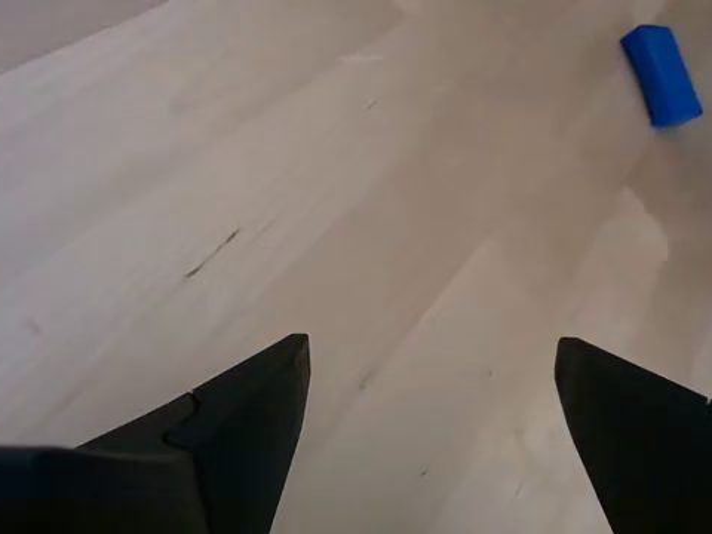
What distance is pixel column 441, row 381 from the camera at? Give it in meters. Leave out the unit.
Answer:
0.178
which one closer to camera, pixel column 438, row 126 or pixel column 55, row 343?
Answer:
pixel column 55, row 343
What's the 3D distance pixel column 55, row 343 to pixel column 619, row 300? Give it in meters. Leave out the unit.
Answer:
0.237
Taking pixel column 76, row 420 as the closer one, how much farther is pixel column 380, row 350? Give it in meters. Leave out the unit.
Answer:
0.043
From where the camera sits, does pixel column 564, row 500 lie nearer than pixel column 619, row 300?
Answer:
Yes.
